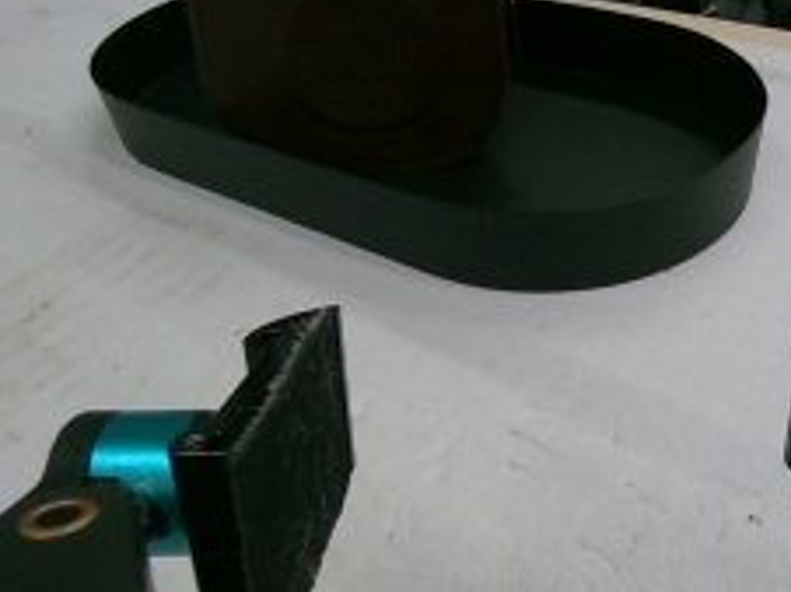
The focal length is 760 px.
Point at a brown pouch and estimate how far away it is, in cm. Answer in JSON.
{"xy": [355, 68], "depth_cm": 26.2}
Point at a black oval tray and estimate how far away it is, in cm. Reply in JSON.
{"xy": [530, 222], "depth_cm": 22.3}
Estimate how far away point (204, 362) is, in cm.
22.7
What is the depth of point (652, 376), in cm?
21.1
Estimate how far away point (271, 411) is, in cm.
8.2
